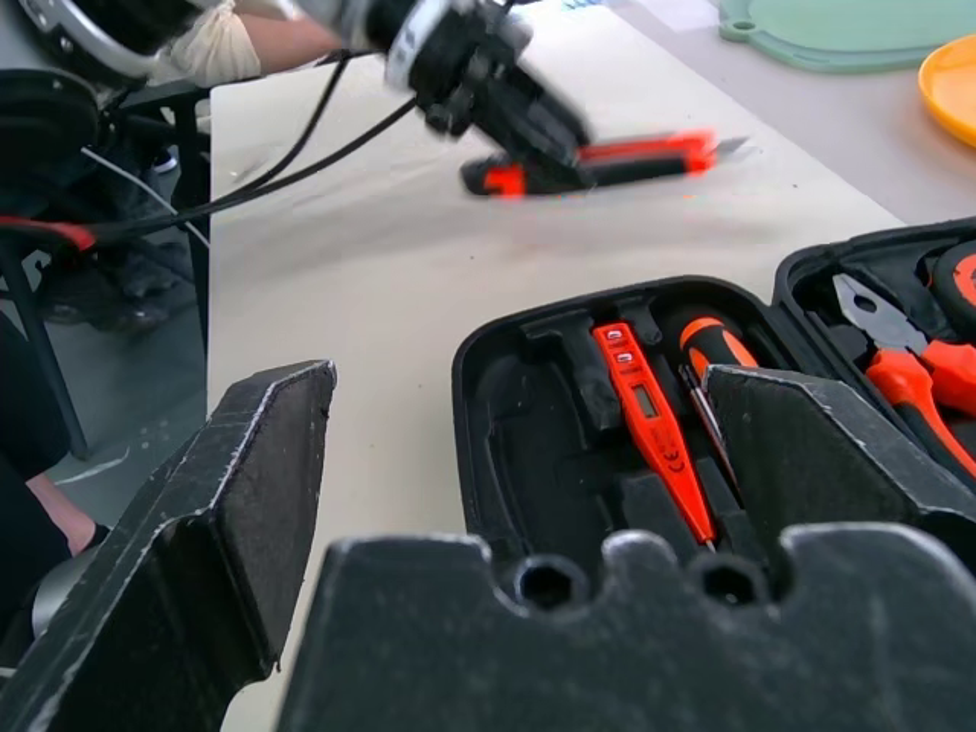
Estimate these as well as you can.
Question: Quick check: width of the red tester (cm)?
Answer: 1.8

